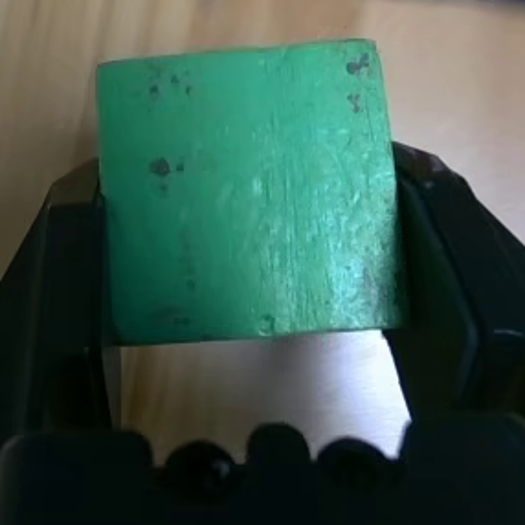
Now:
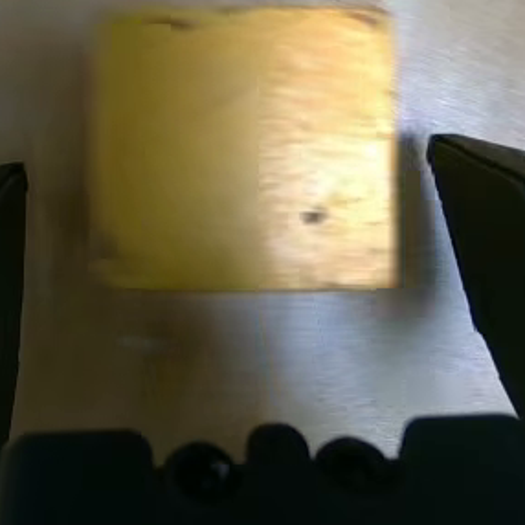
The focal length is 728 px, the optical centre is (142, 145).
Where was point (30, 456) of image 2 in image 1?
on the gripper
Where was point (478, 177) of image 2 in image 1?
on the gripper
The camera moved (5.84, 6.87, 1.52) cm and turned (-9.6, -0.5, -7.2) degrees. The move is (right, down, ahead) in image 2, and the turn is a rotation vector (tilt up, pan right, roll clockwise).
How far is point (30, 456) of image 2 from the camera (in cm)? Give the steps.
Match in image 1: it moves with the camera, so can't triangulate
Depth by eye ≈ 6.2 cm
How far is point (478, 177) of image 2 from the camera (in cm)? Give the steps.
Match in image 1: it moves with the camera, so can't triangulate
Depth by eye ≈ 10.5 cm
